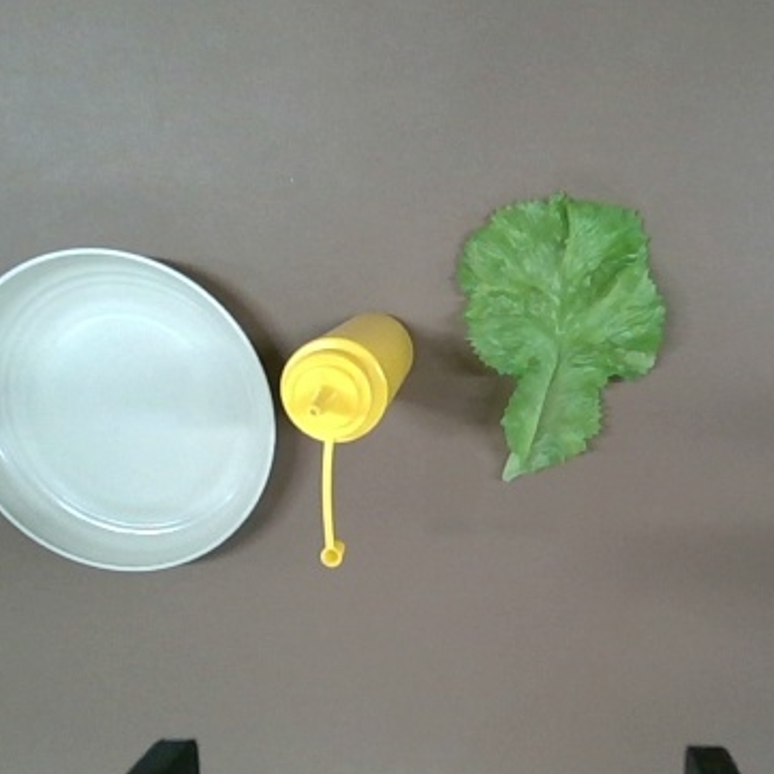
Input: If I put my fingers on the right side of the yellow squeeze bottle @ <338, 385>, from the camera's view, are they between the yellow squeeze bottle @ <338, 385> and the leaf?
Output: yes
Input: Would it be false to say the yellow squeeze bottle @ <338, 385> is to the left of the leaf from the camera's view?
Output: no
